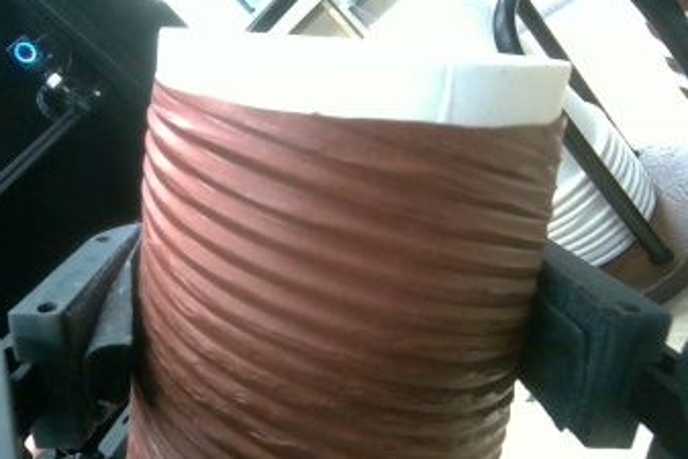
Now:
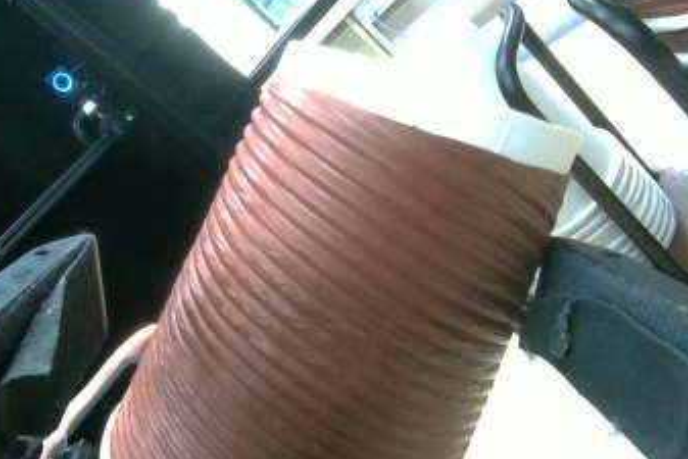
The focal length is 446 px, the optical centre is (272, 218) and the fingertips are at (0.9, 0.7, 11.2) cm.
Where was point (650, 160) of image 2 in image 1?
[631, 140]
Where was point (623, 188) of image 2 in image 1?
[610, 159]
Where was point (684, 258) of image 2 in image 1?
[664, 233]
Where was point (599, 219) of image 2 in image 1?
[585, 191]
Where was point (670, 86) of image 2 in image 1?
[675, 45]
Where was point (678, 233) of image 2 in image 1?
[658, 209]
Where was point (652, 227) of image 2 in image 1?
[635, 199]
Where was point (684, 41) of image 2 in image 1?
out of view
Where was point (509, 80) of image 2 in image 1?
[507, 38]
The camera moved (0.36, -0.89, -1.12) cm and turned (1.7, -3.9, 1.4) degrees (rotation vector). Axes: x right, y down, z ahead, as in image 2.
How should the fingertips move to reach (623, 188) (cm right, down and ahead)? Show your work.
Same point in image 1: (610, 159)
Lens distortion: small
Corrected for the turn = (610, 159) rotated by (-1.7, 3.9, -1.4) degrees = (657, 160)
Disparity in x = 657 − 623 = 34 px
Pixels from centre = 657 − 272 = 385 px
Depth = (focal length × move right − pixels from centre × move ahead) ÷ disparity = (446 × 0.36 − 385 × (-1.12)) ÷ 34 = (160.56 − (-431.2)) ÷ 34 = 591.76 ÷ 34 = 17.4 cm
Right of the camera ≈ 13.9 cm
Down from the camera ≈ -1.2 cm
From the fingertips = (right, down, depth) − fingertips = (13.9, -1.2, 17.4) − (0.9, 0.7, 11.2) = (13.0, -1.9, 6.2) cm
Would the fingertips close on that exact spot? no
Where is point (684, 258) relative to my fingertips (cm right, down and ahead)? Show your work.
Same point in image 1: (664, 233)
Lens distortion: small
Corrected for the turn = (664, 233) rotated by (-1.7, 3.9, -1.4) degrees = (722, 237)
Disparity in x = 722 − 684 = 38 px
Pixels from centre = 722 − 272 = 450 px
Depth = (focal length × move right − pixels from centre × move ahead) ÷ disparity = (446 × 0.36 − 450 × (-1.12)) ÷ 38 = (160.56 − (-504)) ÷ 38 = 664.56 ÷ 38 = 17.5 cm
Right of the camera = (x − centre x) × depth ÷ focal length = (684 − 272) × 17.5 ÷ 446 = 16.2 cm
Down from the camera = (y − centre y) × depth ÷ focal length = (258 − 218) × 17.5 ÷ 446 = 1.6 cm
From the fingertips = (right, down, depth) − fingertips = (16.2, 1.6, 17.5) − (0.9, 0.7, 11.2) = (15.3, 0.9, 6.3) cm
Would the fingertips close on that exact spot? no
